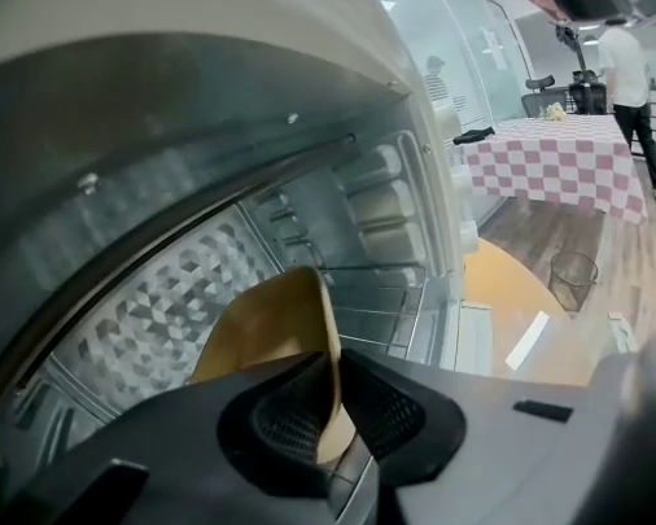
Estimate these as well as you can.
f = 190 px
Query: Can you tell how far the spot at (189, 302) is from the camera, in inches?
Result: 7.8 inches.
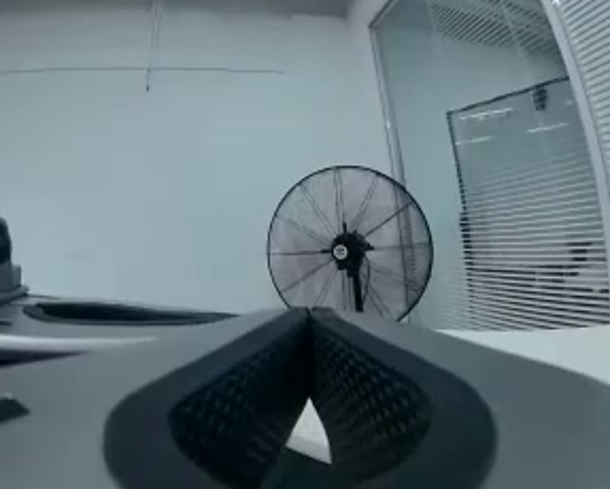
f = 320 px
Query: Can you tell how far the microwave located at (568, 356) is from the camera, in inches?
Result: 10.5 inches.
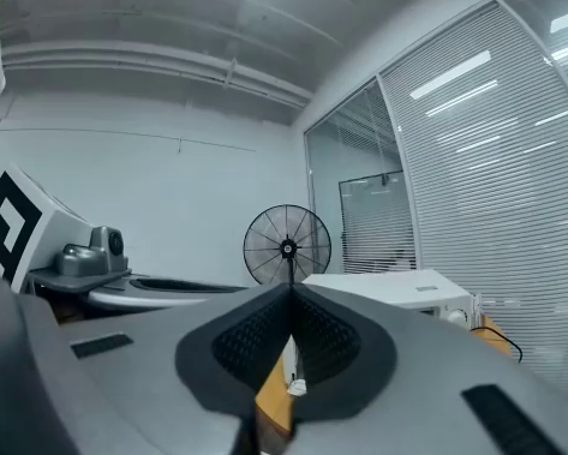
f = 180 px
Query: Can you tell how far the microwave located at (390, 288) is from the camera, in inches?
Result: 15.6 inches.
